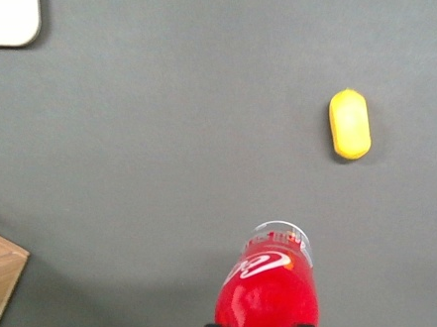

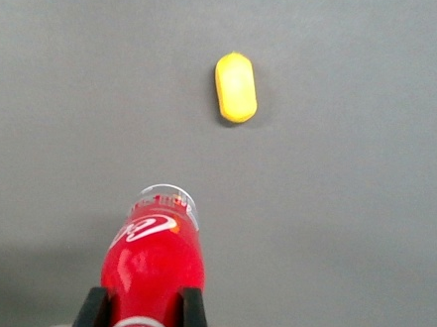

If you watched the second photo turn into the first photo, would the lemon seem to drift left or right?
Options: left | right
right
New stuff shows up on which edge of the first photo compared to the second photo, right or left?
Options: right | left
left
